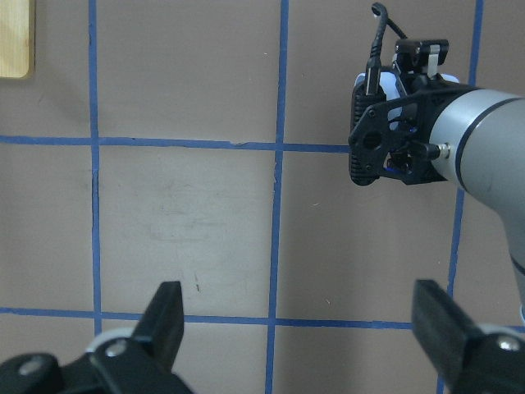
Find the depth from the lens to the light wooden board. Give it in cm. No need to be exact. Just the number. 47
